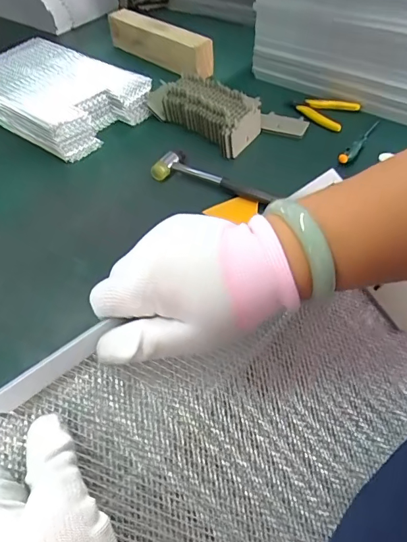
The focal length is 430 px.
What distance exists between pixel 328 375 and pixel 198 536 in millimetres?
142

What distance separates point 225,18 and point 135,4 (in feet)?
0.771

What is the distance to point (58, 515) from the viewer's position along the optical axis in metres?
0.185

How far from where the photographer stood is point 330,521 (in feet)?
0.923

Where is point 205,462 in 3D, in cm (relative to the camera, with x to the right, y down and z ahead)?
(0.1, 12.4, 28.0)

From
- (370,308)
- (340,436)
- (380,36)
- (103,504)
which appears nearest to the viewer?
(103,504)

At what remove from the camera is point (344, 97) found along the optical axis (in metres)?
0.686

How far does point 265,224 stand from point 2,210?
0.461m

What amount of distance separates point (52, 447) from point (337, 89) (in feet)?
2.210

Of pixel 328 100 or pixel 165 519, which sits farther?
pixel 328 100

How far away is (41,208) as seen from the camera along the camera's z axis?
597 mm

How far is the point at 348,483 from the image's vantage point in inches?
11.65

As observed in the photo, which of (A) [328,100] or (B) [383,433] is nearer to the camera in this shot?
(B) [383,433]

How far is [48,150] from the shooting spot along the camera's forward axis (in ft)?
2.290

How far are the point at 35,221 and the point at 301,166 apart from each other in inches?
16.26

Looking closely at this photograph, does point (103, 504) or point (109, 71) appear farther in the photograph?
point (109, 71)

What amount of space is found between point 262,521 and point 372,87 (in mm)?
626

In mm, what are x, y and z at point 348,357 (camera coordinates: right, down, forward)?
(114, 68, 339)

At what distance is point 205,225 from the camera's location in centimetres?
28.5

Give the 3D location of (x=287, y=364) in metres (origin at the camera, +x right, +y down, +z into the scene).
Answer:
(0.061, 0.068, 0.314)

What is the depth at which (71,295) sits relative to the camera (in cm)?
50.0

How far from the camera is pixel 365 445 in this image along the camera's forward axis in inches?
12.32

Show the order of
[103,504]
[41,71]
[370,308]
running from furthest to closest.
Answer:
[41,71], [370,308], [103,504]
